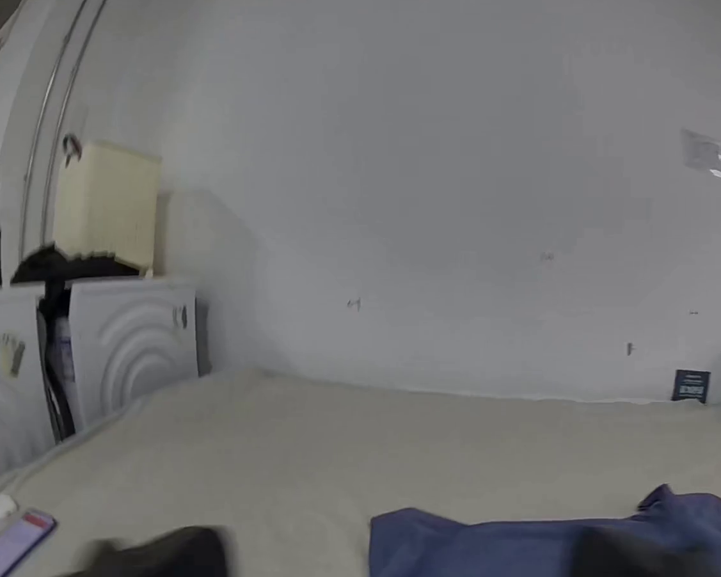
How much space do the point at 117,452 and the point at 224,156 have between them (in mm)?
1237

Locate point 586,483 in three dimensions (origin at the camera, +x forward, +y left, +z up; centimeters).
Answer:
(47.5, -38.8, -32.3)

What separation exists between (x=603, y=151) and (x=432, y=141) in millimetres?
613

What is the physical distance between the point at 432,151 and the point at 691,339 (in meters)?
1.17

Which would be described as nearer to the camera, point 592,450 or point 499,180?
point 592,450

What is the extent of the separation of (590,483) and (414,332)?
793mm

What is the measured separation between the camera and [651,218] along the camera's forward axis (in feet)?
3.30

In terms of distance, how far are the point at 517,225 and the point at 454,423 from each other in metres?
0.70

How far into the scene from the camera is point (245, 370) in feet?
4.01

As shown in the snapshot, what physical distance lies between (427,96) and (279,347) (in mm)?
1081

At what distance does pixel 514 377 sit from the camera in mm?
1124

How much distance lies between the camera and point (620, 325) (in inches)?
40.66

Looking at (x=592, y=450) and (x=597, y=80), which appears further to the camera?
(x=597, y=80)

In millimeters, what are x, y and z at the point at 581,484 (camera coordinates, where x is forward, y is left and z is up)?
(476, -378, -323)

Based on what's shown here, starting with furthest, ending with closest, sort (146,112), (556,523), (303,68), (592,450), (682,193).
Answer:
1. (146,112)
2. (303,68)
3. (682,193)
4. (592,450)
5. (556,523)

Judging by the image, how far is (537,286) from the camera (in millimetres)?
1114

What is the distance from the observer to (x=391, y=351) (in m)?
1.24

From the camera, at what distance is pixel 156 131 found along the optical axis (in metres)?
1.57

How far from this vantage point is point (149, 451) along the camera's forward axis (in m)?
0.58

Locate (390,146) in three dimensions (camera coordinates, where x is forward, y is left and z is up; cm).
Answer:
(125.1, -9.7, 51.3)

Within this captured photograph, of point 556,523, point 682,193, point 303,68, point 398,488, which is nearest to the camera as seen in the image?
point 556,523

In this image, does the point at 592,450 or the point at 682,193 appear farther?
the point at 682,193

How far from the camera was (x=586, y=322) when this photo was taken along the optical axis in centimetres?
106.7
